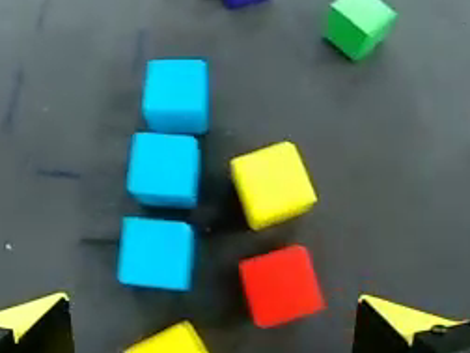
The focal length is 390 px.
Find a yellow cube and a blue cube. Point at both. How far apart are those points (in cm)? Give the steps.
Yellow cube: pixel (275, 187), depth ≈ 18.1 cm
Blue cube: pixel (153, 247), depth ≈ 17.4 cm
Gap in the image plane ≈ 6.2 cm
Depth gap = 18.1 - 17.4 = 0.7 cm
Total distance = √(gap in the image plane² + depth gap²) = √(6.2² + 0.7²) = 6.2 cm
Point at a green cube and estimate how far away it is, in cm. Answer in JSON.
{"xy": [362, 17], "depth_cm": 21.0}
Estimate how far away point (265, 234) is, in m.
0.203
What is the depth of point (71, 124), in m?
0.231
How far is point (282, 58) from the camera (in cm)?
23.8
